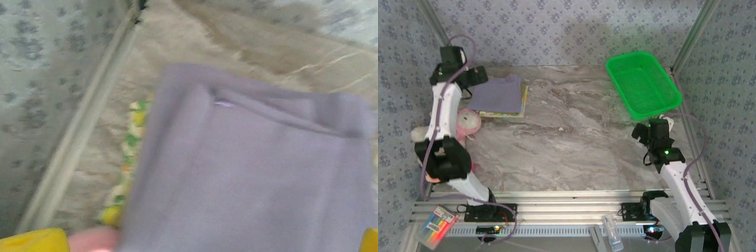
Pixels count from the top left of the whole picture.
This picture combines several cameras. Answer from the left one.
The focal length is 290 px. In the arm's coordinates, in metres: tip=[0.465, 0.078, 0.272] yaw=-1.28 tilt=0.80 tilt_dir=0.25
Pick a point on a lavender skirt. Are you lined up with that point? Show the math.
Lavender skirt: pixel (258, 195)
Going straight down, the gripper lands at: (207, 244)
Error right in the picture ≈ 0.047 m
Error up in the picture ≈ 0.043 m
Picture right, in the arm's axes = (cos(yaw), sin(yaw)) = (cos(-1.28), sin(-1.28)) = (0.287, -0.958)
Picture up, in the arm's axes = (-sin(yaw), cos(yaw)) = (0.958, 0.287)
Move = error right · picture right + error up · picture up = 0.047 · (0.287, -0.958) + 0.043 · (0.958, 0.287) = (0.055, -0.033) m
New position = tip + move = (0.465, 0.078) + (0.055, -0.033) = (0.520, 0.045) m
Length of the move = √(0.055² + (-0.033)²) = 0.064 m
Lined up (within 0.02 m)? 0.064 ≥ 0.02, so no
